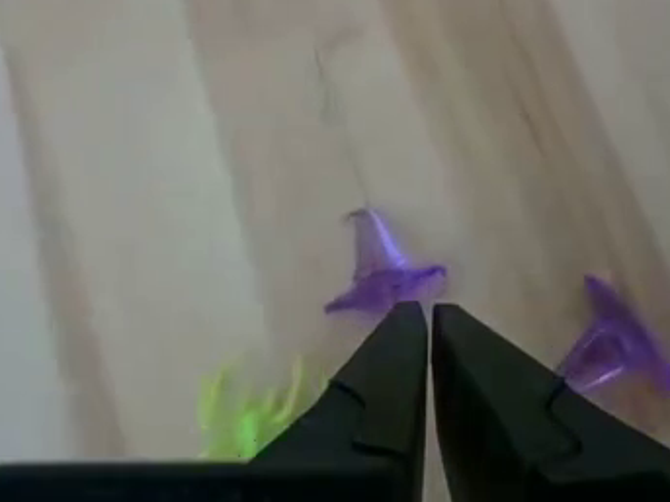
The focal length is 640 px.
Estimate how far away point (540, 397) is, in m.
0.07
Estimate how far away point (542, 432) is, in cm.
6.4
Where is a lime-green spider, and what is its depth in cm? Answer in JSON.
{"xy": [245, 420], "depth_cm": 12.5}
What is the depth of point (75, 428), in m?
0.13
